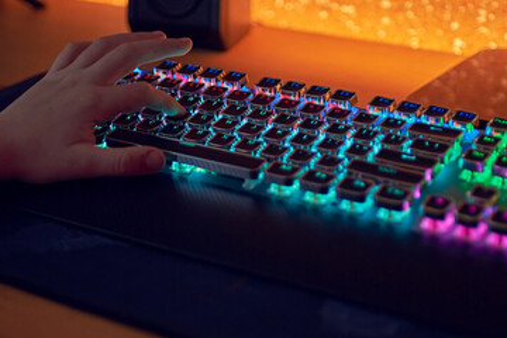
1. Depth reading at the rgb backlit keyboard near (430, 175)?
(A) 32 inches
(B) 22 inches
(A) 32 inches
